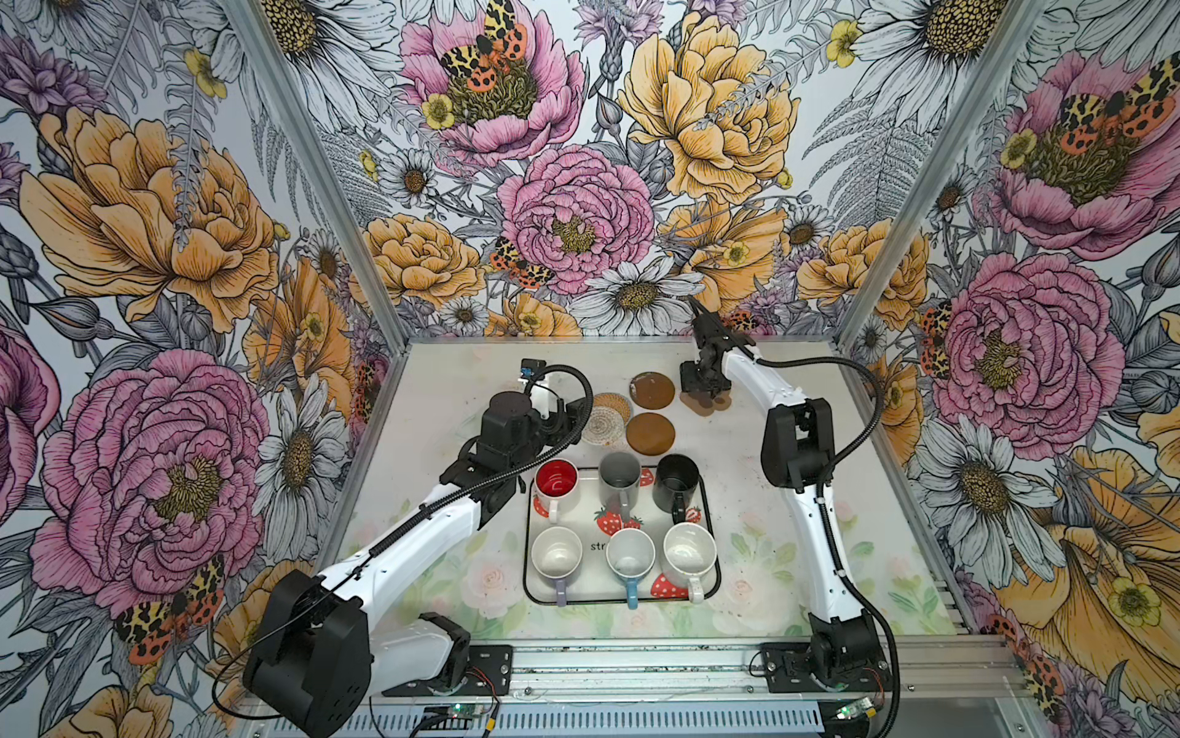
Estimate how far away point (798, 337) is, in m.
1.30
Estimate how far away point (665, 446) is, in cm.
103.6
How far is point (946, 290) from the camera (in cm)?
92.5
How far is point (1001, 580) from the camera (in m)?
0.79
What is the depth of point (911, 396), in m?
1.02
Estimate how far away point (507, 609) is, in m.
0.82
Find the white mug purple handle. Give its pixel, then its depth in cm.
(557, 552), 86.6 cm
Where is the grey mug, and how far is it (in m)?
(619, 473), 0.862 m
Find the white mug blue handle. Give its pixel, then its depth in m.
(630, 555), 0.861 m
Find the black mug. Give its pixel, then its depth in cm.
(676, 480), 94.8 cm
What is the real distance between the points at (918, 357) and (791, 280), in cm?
32.6
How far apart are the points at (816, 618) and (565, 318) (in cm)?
86.7
